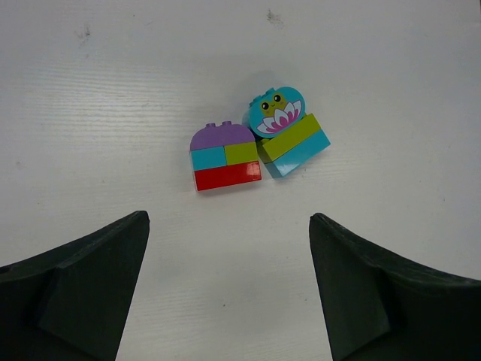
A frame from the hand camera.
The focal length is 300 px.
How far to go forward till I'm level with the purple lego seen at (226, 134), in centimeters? 13.1cm.
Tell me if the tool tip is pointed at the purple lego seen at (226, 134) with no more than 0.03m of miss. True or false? False.
